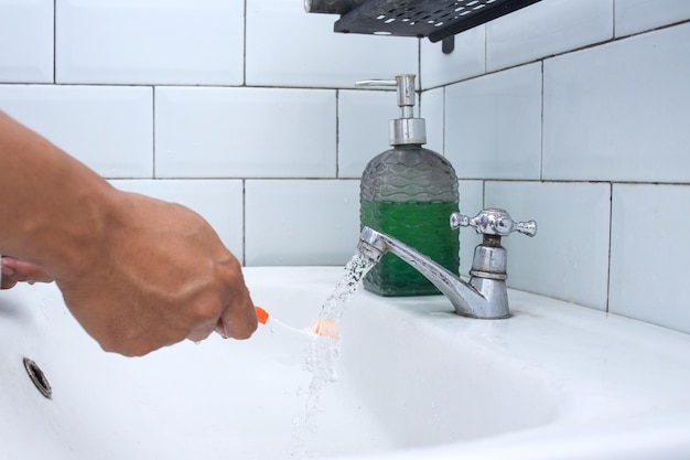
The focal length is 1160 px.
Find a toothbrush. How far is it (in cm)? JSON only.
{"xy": [312, 329], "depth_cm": 92.3}
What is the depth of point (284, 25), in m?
1.189
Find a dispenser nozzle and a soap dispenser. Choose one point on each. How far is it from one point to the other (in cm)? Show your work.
Dispenser nozzle: at (407, 110), depth ≈ 99.7 cm
Soap dispenser: at (409, 200), depth ≈ 98.3 cm
Offset across the image ≈ 7.7 cm
Depth offset = 99.7 − 98.3 = 1.4 cm
Distance = √(offset across the image² + depth offset²) = √(7.7² + 1.4²) = 7.8 cm
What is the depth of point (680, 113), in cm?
81.5
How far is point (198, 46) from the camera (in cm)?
117.1
